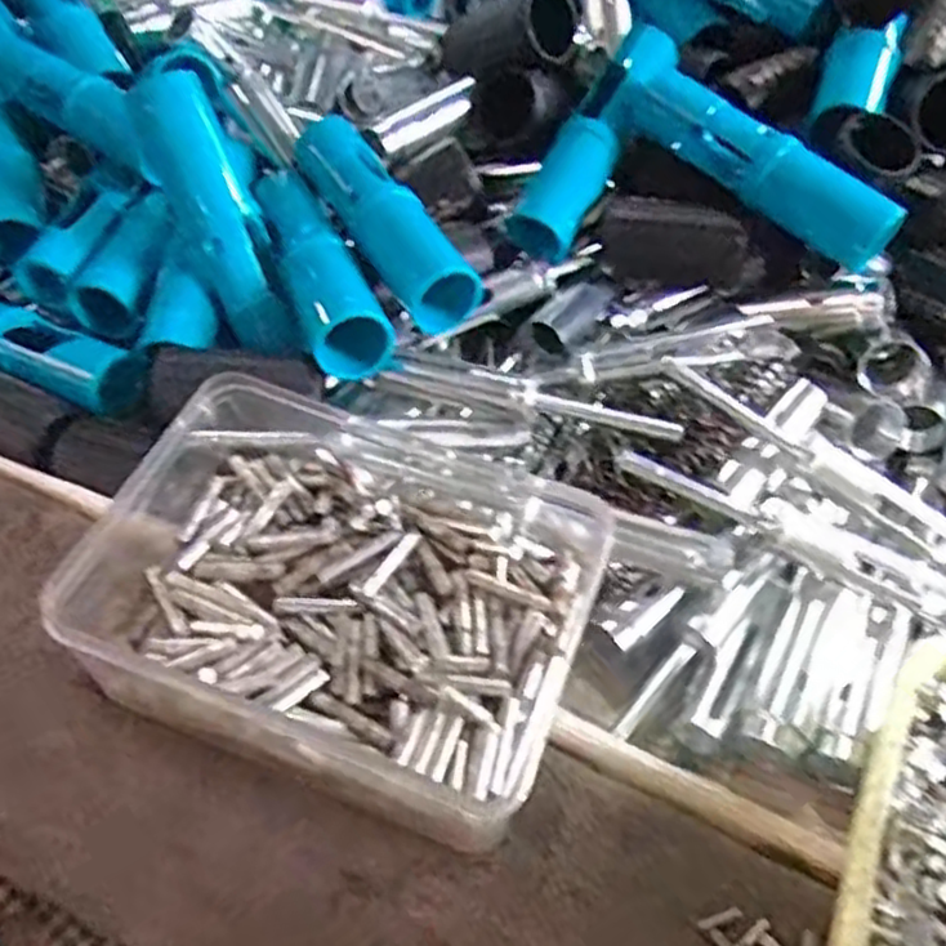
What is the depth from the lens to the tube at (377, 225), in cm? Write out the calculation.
Opposite edges: (308, 125), (463, 320)
True size across the line of sight ≈ 10.1 cm
Size in pixels = sqrt((463 - 308)^2 + (320 - 125)^2) = 249 px
Focal length ≈ 860 px
Depth = focal length * true size / size in pixels = 860 * 10.1 / 249 = 34.9 cm
